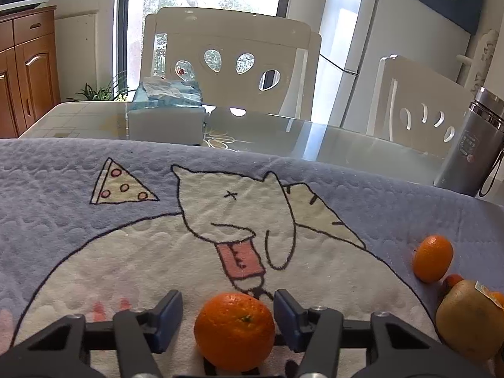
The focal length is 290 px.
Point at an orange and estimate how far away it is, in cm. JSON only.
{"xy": [235, 330], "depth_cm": 12.7}
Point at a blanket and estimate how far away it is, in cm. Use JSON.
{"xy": [14, 197], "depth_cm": 19.6}
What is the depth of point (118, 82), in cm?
163.1
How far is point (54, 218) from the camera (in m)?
0.190
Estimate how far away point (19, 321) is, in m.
0.129
